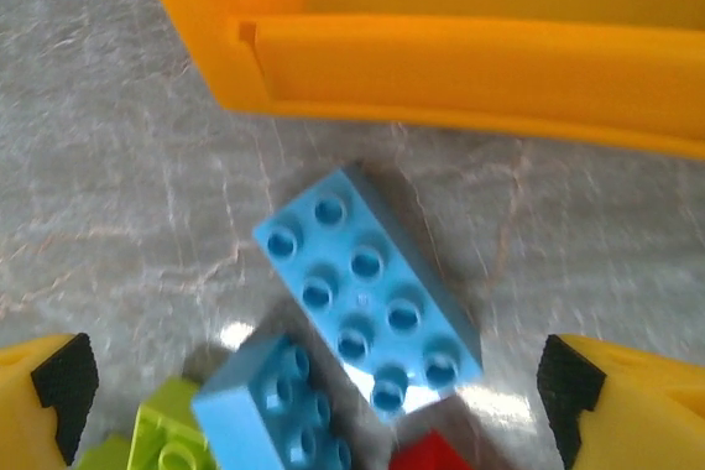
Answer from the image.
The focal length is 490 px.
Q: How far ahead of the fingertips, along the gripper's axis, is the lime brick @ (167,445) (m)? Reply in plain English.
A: The gripper's remaining advance to be level with the lime brick @ (167,445) is 0.028 metres.
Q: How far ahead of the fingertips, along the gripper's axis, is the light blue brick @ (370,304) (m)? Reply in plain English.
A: The gripper's remaining advance to be level with the light blue brick @ (370,304) is 0.030 metres.
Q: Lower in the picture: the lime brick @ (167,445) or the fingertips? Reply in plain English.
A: The lime brick @ (167,445) is lower in the picture.
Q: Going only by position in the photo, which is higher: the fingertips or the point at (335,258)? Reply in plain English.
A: The point at (335,258) is higher in the photo.
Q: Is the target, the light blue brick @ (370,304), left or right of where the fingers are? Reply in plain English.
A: To line up with the light blue brick @ (370,304), the gripper must shift right.
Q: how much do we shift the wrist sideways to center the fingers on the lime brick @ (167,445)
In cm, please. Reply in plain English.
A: For the fingers to line up with the lime brick @ (167,445), the hand should shift 4.6 centimetres to the left.
